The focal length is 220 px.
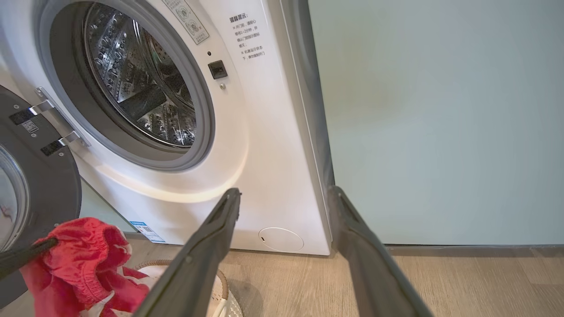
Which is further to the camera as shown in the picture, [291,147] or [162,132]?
[162,132]

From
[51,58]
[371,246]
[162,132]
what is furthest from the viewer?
[162,132]

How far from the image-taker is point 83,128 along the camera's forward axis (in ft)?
1.459

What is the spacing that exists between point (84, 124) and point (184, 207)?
0.897ft

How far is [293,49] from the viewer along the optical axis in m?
0.258

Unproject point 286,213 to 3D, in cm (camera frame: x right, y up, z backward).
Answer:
(1.0, -11.4, -44.8)

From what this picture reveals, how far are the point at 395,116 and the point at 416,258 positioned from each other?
396 millimetres

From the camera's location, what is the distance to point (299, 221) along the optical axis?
457 mm

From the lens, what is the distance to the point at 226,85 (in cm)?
31.2

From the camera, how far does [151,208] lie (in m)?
0.565

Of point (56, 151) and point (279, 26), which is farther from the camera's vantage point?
point (56, 151)

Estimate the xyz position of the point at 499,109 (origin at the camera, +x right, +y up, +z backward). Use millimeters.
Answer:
(263, 60, -250)

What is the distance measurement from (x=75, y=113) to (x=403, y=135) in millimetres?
604

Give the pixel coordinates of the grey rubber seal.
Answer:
(200, 132)

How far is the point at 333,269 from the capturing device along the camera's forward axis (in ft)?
1.709

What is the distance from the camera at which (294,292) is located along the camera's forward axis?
19.73 inches

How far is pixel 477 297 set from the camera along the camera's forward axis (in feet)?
1.327

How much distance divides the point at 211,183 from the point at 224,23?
31.4 centimetres
